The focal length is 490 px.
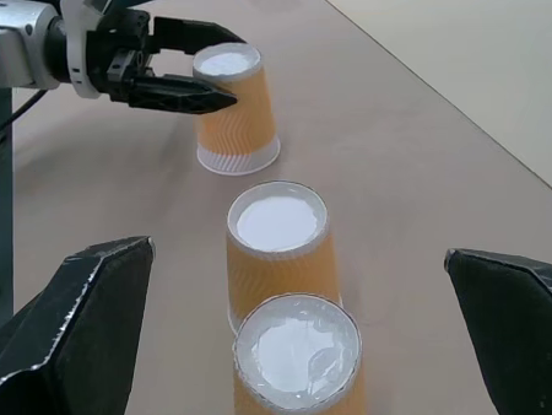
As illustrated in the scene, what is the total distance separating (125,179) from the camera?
0.399 m

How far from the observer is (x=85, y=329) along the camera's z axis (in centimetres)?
6.5

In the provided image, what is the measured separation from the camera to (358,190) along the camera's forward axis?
382 mm

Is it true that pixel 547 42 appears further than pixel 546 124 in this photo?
Yes

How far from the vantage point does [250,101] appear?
36.2cm

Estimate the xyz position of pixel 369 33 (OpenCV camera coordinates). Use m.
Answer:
(0.109, -0.203, 0.576)

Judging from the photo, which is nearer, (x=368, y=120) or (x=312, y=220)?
(x=312, y=220)

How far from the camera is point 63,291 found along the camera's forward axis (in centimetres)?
6.8

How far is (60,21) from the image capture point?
35.4cm

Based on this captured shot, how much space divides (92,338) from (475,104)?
0.465 metres

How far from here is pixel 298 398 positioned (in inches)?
7.10

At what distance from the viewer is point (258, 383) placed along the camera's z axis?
0.184m

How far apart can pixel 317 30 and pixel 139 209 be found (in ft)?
1.105

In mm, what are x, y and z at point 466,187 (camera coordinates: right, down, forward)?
(149, -16, 382)

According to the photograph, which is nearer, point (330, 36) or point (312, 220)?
point (312, 220)

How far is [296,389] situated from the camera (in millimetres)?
183

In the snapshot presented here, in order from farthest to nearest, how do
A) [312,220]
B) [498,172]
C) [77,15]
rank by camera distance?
[498,172], [77,15], [312,220]

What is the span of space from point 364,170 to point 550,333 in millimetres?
335

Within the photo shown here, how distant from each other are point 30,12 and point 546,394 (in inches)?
15.48

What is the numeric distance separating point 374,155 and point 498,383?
341 mm

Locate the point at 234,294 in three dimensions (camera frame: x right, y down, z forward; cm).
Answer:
(-2.3, 4.8, 26.8)

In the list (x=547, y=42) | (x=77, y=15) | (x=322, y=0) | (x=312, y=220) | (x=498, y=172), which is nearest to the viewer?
(x=312, y=220)

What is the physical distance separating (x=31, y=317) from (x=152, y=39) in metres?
0.365
